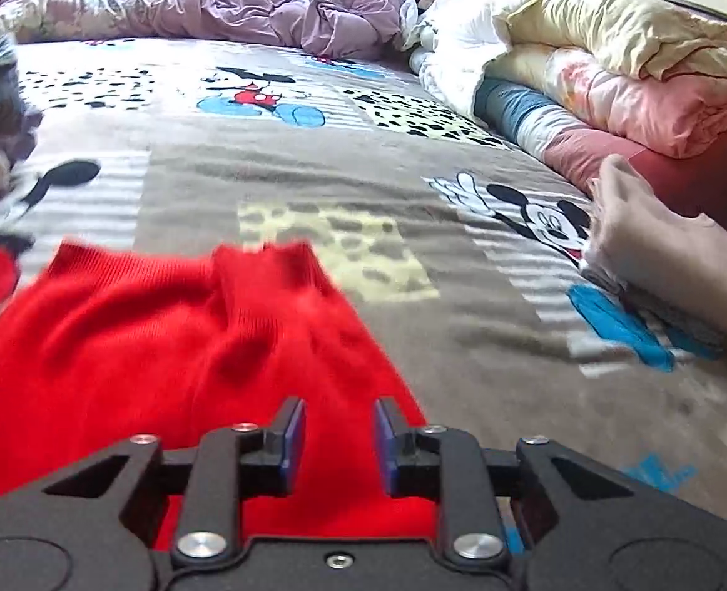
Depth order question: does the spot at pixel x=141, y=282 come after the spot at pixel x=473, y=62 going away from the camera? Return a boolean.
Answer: false
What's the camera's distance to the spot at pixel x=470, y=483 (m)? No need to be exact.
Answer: 0.08
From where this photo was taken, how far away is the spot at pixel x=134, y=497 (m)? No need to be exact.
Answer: 0.07
